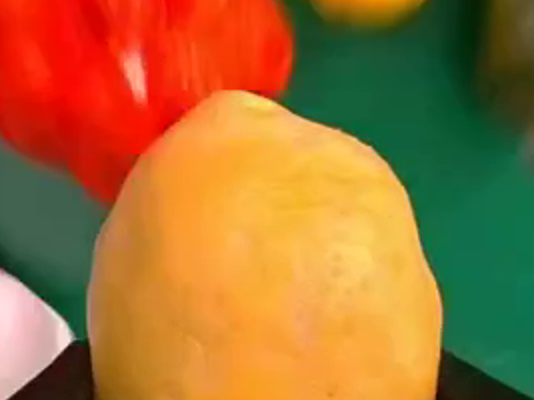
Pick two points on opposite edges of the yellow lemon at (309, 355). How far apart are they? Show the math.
True size ≈ 4.6 cm
Edges: (93, 355), (441, 355)
Size in pixels = 441 - 93 = 348 px
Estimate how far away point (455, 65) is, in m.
0.21
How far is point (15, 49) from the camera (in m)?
0.16
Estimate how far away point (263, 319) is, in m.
0.08
